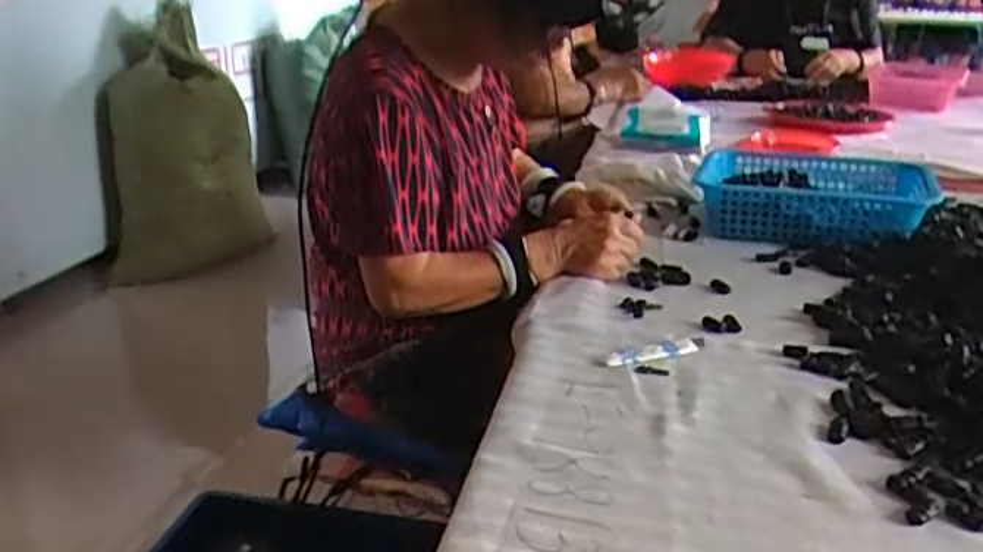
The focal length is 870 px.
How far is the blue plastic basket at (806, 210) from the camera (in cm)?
120.7
